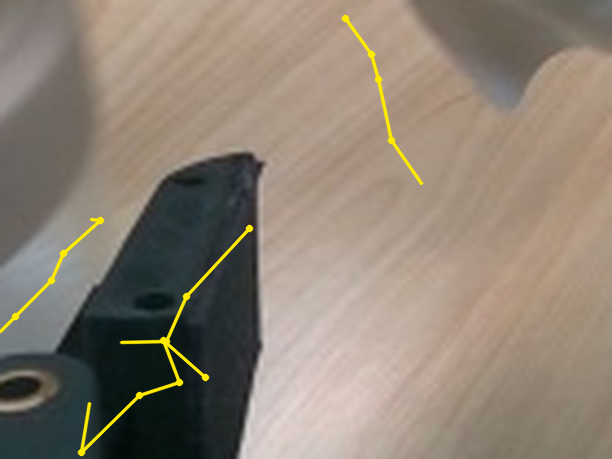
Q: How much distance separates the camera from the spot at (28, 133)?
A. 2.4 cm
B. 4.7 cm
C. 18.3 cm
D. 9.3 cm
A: D
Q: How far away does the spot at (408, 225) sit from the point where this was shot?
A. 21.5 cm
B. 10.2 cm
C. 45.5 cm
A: A
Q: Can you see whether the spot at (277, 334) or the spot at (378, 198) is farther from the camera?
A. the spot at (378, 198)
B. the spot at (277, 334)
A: A
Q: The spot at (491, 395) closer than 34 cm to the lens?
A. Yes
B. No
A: A
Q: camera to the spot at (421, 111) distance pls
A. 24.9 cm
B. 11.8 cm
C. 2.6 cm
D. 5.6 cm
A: A
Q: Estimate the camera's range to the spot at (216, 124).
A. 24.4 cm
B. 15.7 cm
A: A
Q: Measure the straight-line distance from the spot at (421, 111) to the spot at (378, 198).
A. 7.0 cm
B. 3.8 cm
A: B
